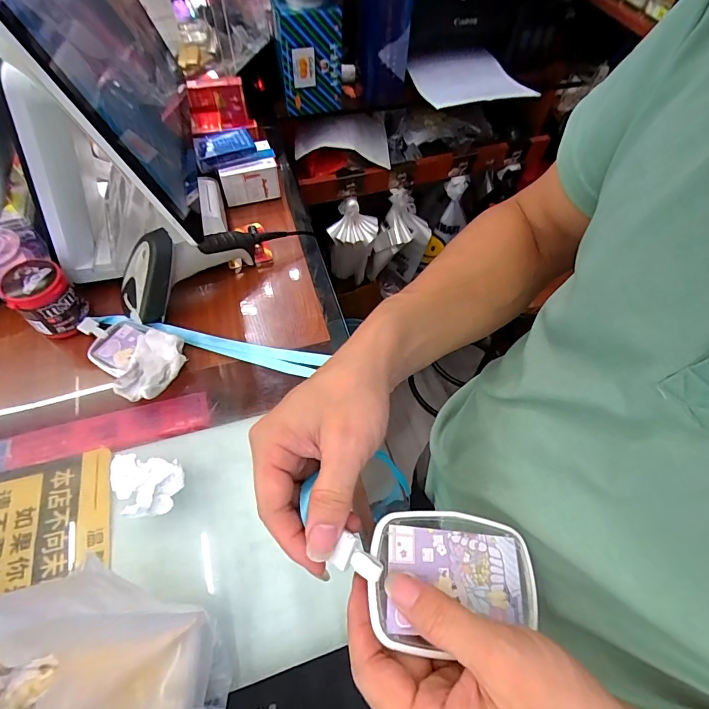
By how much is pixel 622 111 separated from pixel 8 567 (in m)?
0.65

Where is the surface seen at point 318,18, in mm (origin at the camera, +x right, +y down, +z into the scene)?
(-61, -573, 719)

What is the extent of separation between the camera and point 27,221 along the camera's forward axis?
51.3 centimetres

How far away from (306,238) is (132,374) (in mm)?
310

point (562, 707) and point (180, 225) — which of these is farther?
point (180, 225)

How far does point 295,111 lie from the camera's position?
82.9 cm

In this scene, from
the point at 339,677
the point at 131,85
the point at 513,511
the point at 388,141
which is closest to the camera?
the point at 513,511

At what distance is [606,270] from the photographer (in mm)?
223

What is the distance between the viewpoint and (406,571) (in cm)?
23.2

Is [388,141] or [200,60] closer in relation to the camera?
[200,60]

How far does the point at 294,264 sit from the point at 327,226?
501 millimetres

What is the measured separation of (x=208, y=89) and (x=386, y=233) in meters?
0.57

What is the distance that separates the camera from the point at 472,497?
29.7 centimetres

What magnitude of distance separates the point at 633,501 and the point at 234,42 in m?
0.99

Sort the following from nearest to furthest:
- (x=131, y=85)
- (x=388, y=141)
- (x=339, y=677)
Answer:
(x=339, y=677), (x=131, y=85), (x=388, y=141)

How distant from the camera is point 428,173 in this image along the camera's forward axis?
3.462 feet

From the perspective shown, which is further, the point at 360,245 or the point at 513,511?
the point at 360,245

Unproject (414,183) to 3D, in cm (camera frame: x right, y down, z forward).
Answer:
(15.2, -43.3, 105.5)

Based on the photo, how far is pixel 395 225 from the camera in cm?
111.4

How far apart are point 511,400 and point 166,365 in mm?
381

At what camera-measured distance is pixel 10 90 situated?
1.187ft

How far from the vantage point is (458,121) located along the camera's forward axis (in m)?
1.02

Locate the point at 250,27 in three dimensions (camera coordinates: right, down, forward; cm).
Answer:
(-19.6, -62.1, 80.3)
